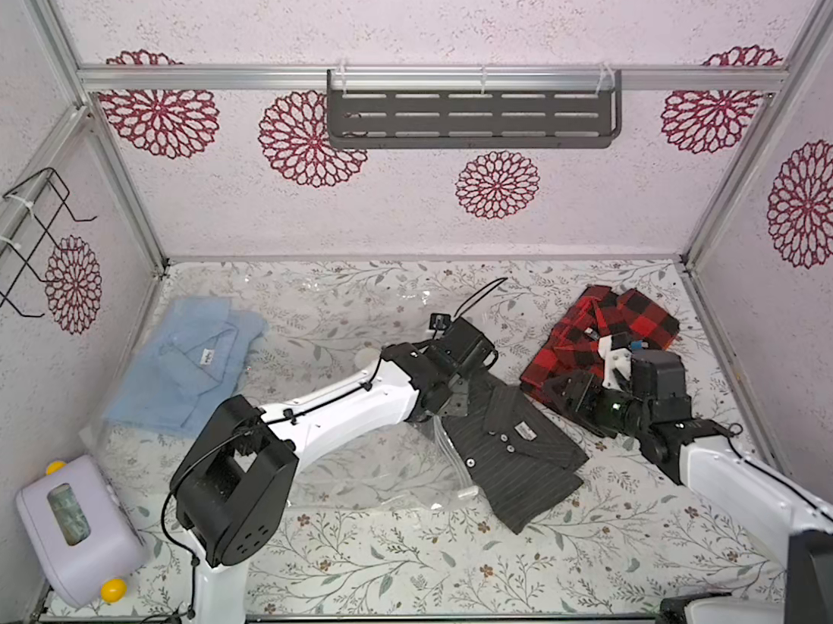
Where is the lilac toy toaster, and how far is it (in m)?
(83, 541), 0.763 m
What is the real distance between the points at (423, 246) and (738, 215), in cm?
64.2
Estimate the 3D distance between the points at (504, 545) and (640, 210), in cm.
74.7
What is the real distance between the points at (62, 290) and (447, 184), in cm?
72.6
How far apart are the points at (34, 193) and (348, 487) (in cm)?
64.4
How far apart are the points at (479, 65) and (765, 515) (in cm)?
76.4
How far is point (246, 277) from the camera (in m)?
1.203
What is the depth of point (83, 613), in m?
0.800
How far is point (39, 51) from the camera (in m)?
0.878
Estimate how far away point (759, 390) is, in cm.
108.2
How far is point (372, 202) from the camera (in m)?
1.175
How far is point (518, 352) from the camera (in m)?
1.086
